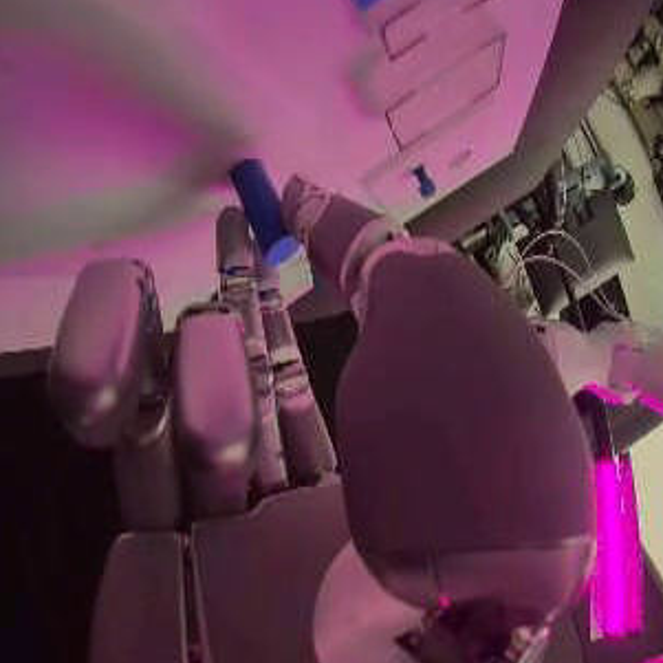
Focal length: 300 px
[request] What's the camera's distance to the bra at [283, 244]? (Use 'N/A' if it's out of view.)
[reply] N/A
[request] Please identify which of pixel [177, 289] and the small blue peg at [261, 203] is nearest the camera. (Use 'N/A' if it's out of view.)
[reply] The small blue peg at [261, 203] is nearer the lens.
[request] So how far away from us is pixel [179, 219] in this picture?
[reply] Roughly 5.6 inches.
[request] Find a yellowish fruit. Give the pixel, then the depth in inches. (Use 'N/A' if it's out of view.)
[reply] N/A
[request] Less than 8 inches from the camera: is that where pixel [492, 168] is? True or false?
[reply] False.
